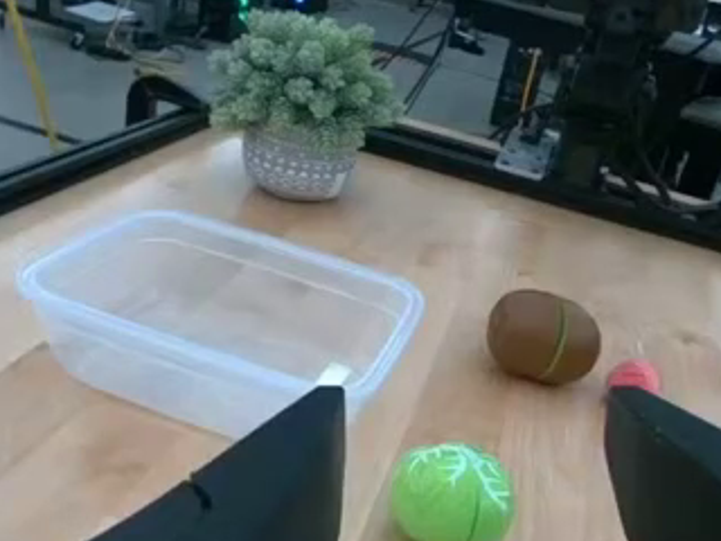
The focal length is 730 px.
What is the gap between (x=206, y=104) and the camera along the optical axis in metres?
0.70

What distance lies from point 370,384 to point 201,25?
15.559 ft

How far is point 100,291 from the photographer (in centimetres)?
38.2

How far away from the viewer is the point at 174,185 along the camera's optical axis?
0.58 metres

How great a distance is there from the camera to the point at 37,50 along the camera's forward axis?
3891mm

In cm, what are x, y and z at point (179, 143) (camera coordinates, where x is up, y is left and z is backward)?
(11.4, 16.2, -67.6)

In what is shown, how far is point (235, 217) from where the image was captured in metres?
0.55

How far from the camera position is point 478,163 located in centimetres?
73.7

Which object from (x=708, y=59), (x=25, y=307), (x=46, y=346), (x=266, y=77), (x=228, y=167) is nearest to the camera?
(x=46, y=346)

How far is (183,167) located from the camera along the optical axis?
2.044ft

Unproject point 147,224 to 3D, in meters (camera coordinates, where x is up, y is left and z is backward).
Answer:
(0.025, 0.115, -0.409)

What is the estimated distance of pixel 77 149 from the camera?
0.57 m

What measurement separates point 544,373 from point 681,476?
0.34 m

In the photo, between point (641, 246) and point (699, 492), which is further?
point (641, 246)

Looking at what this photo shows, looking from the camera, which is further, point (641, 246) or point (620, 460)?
point (641, 246)

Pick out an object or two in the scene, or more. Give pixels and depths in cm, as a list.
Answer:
- tupperware (224, 314): 42.7 cm
- kiwi (541, 336): 40.5 cm

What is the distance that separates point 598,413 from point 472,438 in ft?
0.29

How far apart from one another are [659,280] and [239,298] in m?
0.36
